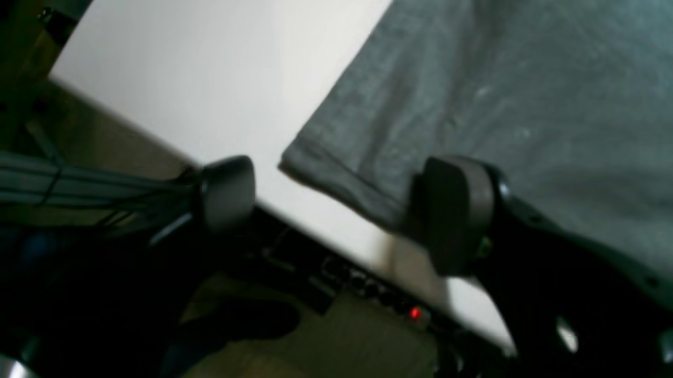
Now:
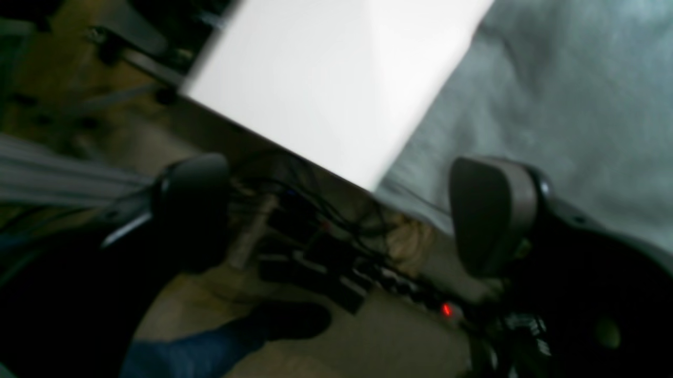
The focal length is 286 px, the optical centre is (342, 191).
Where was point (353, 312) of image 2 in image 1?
[322, 313]
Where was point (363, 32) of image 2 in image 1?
out of view
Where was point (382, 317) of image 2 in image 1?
[351, 318]
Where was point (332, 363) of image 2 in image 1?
[299, 364]
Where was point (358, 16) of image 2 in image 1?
out of view
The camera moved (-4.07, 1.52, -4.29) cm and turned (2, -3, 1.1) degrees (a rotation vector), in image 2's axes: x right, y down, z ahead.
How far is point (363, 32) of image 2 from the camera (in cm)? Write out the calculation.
Match in image 1: out of view, so can't triangulate
Estimated depth ≈ 19.2 cm
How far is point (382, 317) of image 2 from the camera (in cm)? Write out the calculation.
Match in image 1: (351, 318)
Lens distortion: small
With the camera's turn undone = (351, 318) rotated by (-2, 3, -1.1) degrees = (369, 330)
Disparity in x = 369 - 382 = -13 px
Pixels from centre = 369 - 342 = 27 px
Depth = (focal length * move right - pixels from centre * move ahead) / disparity = (286 * (-4.07) - 27 * (-4.29)) / (-13) = (-1164.02 - (-115.83)) / (-13) = -1048.19 / (-13) = 80.6 cm
